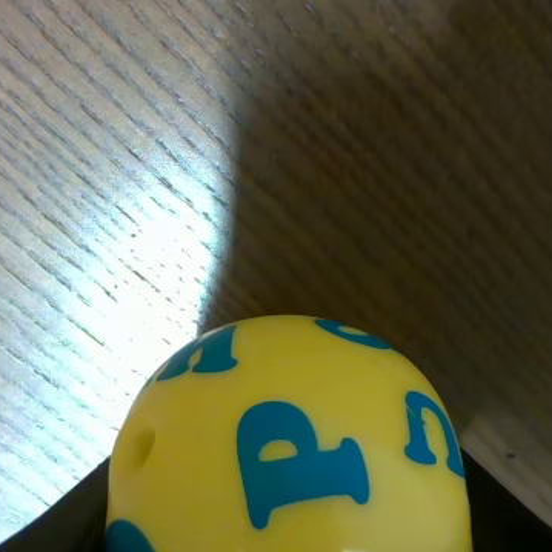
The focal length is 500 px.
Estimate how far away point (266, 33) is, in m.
0.083
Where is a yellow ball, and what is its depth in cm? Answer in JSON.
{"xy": [286, 454], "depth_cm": 5.9}
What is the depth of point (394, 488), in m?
0.060
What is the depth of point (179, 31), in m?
0.083
